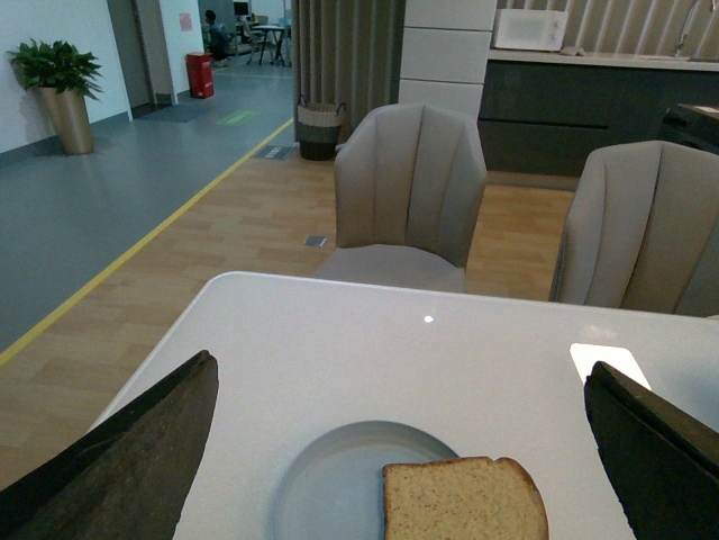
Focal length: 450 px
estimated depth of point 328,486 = 45.0 centimetres
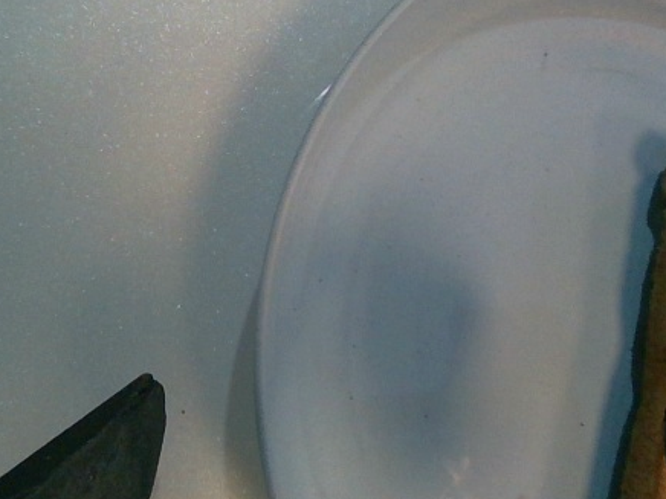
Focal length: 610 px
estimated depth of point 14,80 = 12.5 centimetres
